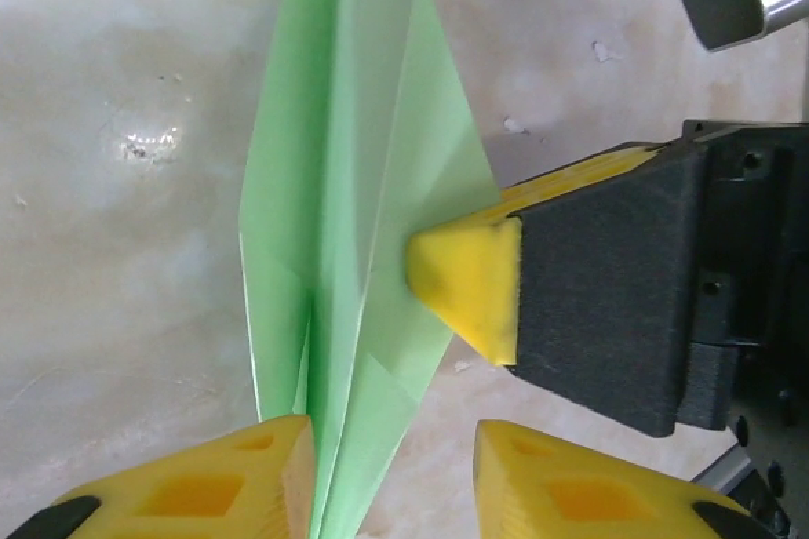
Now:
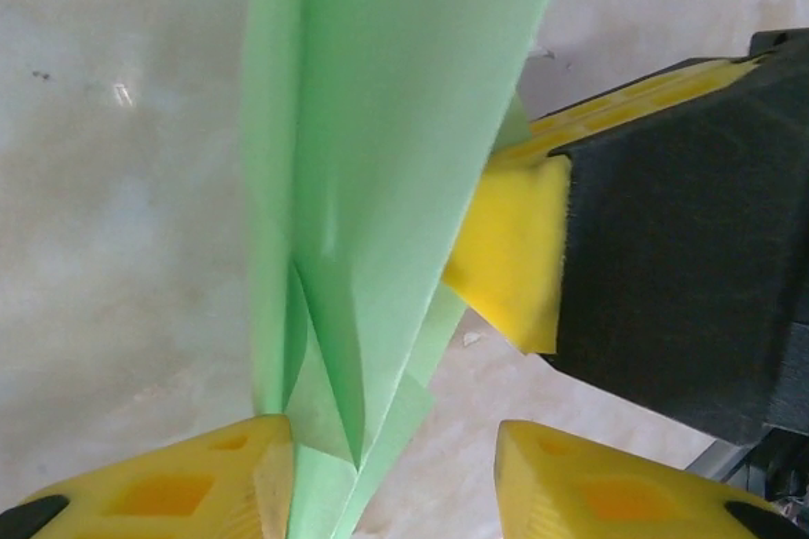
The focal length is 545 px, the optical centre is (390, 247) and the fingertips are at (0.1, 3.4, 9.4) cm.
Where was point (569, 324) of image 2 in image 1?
[525, 342]
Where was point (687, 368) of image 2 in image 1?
[613, 375]
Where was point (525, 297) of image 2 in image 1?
[492, 321]
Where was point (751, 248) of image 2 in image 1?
[651, 286]
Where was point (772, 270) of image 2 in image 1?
[667, 302]
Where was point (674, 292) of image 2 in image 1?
[600, 318]
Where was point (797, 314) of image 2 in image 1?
[693, 336]
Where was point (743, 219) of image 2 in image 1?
[644, 265]
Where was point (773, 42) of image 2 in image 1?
[695, 128]
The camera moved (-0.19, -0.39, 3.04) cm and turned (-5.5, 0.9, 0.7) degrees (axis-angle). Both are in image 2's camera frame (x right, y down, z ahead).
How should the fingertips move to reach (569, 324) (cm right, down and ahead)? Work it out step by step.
Match in image 1: (525, 342)
Lens distortion: small
Corrected for the turn = (525, 342) rotated by (5.5, -0.9, -0.7) degrees = (515, 287)
Disparity in x = 515 − 569 = -54 px
Pixels from centre = 515 − 390 = 125 px
Depth = (focal length × move right − pixels from centre × move ahead) ÷ disparity = (545 × (-0.19) − 125 × 3.04) ÷ (-54) = (-103.55 − 380) ÷ (-54) = -483.55 ÷ (-54) = 9.0 cm
Right of the camera = (x − centre x) × depth ÷ focal length = (569 − 390) × 9.0 ÷ 545 = 3.0 cm
Down from the camera = (y − centre y) × depth ÷ focal length = (324 − 247) × 9.0 ÷ 545 = 1.3 cm
Offset = (right, down, depth) − fingertips = (3.0, 1.3, 9.0) − (0.1, 3.4, 9.4) = (2.9, -2.1, -0.4) cm
Between the fingers? no
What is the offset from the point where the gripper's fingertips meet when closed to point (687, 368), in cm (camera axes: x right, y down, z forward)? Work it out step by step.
Match in image 1: (613, 375)
Lens distortion: small
Corrected for the turn = (613, 375) rotated by (5.5, -0.9, -0.7) degrees = (601, 318)
Disparity in x = 601 − 687 = -86 px
Pixels from centre = 601 − 390 = 211 px
Depth = (focal length × move right − pixels from centre × move ahead) ÷ disparity = (545 × (-0.19) − 211 × 3.04) ÷ (-86) = (-103.55 − 641.44) ÷ (-86) = -744.99 ÷ (-86) = 8.7 cm
Right of the camera = (x − centre x) × depth ÷ focal length = (687 − 390) × 8.7 ÷ 545 = 4.7 cm
Down from the camera = (y − centre y) × depth ÷ focal length = (368 − 247) × 8.7 ÷ 545 = 1.9 cm
Offset = (right, down, depth) − fingertips = (4.7, 1.9, 8.7) − (0.1, 3.4, 9.4) = (4.6, -1.5, -0.7) cm
Between the fingers? maybe
